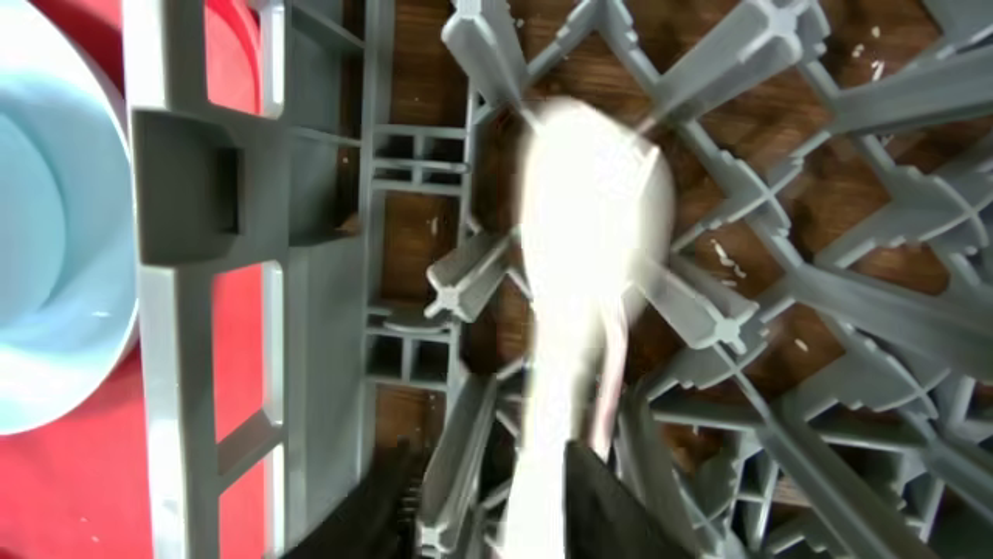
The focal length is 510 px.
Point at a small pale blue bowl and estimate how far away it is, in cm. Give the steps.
Pixel: (67, 207)
Endpoints: (68, 41), (68, 412)
Size in pixels = 412 - 41 = 371 px
Physical size ~ 14.1 cm
Depth = focal length * physical size / size in pixels = 510 * 14.1 / 371 = 19.4 cm
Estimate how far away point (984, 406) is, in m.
0.164
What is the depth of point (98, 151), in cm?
20.2
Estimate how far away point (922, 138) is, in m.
0.161
